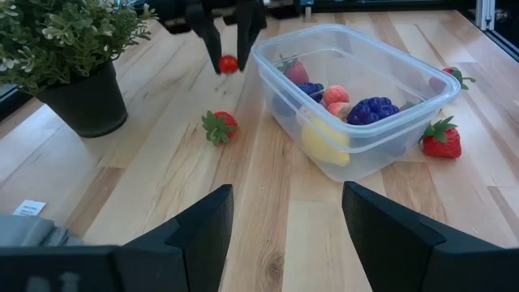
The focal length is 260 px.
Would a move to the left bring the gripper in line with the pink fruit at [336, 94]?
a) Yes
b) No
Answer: b) No
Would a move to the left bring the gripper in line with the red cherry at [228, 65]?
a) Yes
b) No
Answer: a) Yes
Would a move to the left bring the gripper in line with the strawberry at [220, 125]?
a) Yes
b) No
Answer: a) Yes
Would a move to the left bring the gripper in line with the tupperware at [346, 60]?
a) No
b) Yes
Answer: a) No
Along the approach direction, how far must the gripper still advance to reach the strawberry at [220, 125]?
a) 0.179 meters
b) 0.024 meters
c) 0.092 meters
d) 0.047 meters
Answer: a) 0.179 meters
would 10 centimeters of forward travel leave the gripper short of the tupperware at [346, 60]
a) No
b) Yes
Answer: b) Yes
